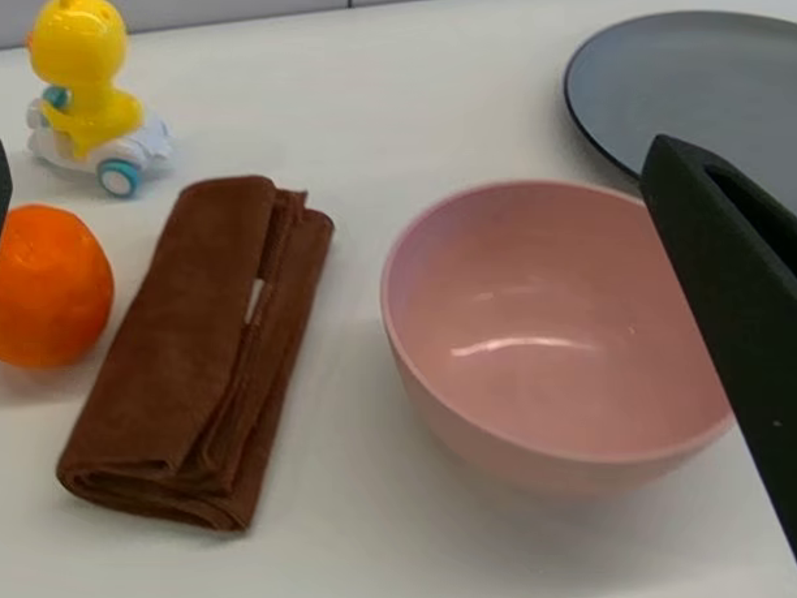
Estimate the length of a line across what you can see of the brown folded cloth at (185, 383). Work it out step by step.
Real span ≈ 17.4 cm
Edges: (148, 516), (244, 176)
Span in the image = √((244 − 148)² + (516 − 176)²) = 353 px
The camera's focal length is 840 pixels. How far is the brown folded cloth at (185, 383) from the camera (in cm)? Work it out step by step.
Distance from the camera = focal length × real span ÷ span in the image = 840 × 17.4 ÷ 353 = 41.4 cm
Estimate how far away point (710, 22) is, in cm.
58.3
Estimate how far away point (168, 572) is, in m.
0.342
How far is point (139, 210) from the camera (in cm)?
50.4
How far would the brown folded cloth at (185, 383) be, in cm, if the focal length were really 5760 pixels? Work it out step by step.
Distance from the camera = focal length × real span ÷ span in the image = 5760 × 17.4 ÷ 353 = 283.9 cm
